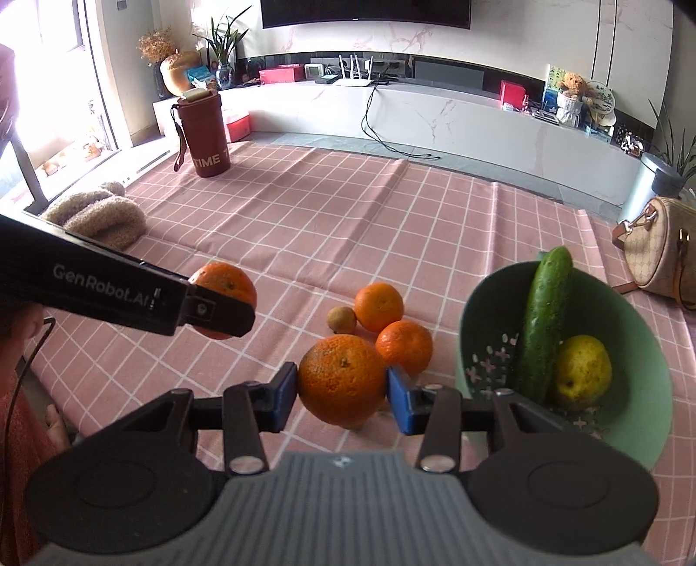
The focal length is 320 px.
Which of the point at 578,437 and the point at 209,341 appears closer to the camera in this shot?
the point at 578,437

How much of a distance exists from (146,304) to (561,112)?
1850 millimetres

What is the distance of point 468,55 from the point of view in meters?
1.281

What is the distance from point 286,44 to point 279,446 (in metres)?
2.161

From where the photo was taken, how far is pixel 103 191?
1.349 ft

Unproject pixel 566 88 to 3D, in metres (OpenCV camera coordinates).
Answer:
(1.129, -1.035, 1.104)

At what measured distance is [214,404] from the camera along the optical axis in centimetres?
8.9

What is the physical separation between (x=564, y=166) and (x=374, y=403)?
172.5cm

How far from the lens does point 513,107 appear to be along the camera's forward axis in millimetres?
1263

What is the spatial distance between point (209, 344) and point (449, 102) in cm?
155.4

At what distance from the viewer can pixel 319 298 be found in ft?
1.062

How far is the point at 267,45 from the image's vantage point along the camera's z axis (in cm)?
160.5

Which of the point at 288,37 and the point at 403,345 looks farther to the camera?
the point at 288,37

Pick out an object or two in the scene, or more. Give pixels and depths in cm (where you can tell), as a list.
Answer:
- cucumber (546,331): 20.2 cm
- beige knitted hat (100,220): 36.0 cm
- green bowl (640,392)
- yellow pear (581,372): 19.1 cm
- dark red tumbler (207,131): 47.8 cm

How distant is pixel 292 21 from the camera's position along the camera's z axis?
1357 millimetres

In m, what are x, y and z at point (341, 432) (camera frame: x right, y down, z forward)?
(-0.001, 0.105, 0.231)

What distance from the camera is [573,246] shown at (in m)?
0.376
